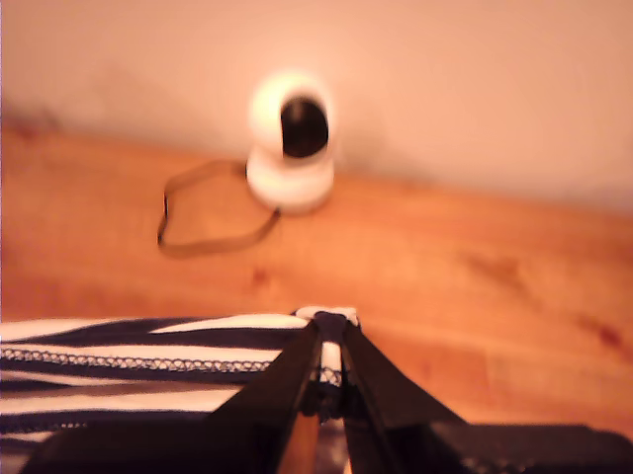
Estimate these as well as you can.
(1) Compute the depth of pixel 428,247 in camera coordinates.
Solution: Depth: 41.7 centimeters.
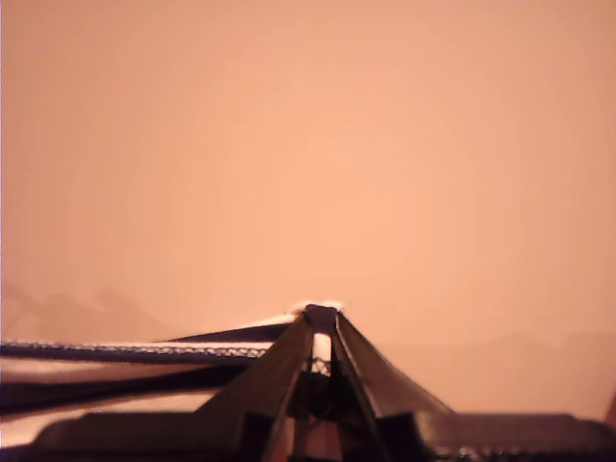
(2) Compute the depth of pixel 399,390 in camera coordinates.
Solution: Depth: 8.5 centimeters.
